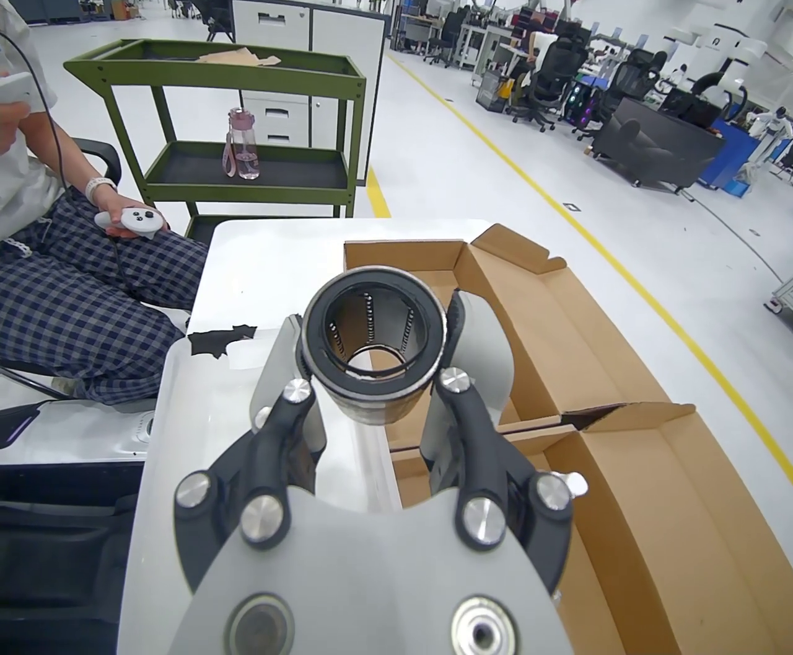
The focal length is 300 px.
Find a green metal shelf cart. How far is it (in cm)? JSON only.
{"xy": [188, 173], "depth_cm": 100.6}
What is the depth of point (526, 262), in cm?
57.5
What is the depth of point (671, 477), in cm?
34.1
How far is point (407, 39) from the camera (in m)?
5.036
